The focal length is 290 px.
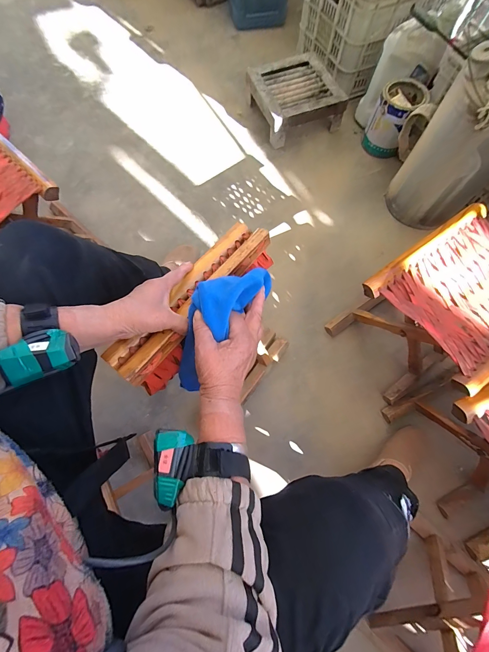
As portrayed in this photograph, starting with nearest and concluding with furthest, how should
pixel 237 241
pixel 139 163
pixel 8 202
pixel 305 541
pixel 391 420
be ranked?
1. pixel 305 541
2. pixel 237 241
3. pixel 8 202
4. pixel 391 420
5. pixel 139 163

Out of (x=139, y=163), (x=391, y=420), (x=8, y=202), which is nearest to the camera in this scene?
(x=8, y=202)

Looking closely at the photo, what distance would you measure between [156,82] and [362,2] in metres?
0.751

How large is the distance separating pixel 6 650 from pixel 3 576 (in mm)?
30

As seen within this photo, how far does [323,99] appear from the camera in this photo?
945 mm

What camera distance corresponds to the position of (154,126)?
1128 millimetres

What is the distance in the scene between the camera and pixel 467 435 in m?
0.601

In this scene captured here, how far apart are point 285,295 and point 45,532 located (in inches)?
28.90

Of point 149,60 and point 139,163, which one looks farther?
point 149,60

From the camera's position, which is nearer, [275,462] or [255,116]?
[275,462]

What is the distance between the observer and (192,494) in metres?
0.274

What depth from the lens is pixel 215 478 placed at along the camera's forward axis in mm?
276

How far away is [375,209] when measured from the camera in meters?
0.929

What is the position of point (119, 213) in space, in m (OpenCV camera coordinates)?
(-0.403, -0.364, 0.920)

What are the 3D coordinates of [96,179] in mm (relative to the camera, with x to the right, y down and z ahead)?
(-508, -503, 981)

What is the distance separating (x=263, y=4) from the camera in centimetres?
121.9

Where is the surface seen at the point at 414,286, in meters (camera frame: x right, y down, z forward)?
(0.320, -0.073, 0.537)

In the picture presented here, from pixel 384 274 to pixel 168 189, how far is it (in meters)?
0.763

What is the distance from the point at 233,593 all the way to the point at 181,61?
1594 millimetres

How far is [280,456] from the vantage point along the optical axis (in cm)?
69.6

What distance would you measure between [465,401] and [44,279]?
662 mm

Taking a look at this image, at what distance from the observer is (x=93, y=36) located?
1.176 m

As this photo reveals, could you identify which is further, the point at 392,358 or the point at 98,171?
the point at 98,171
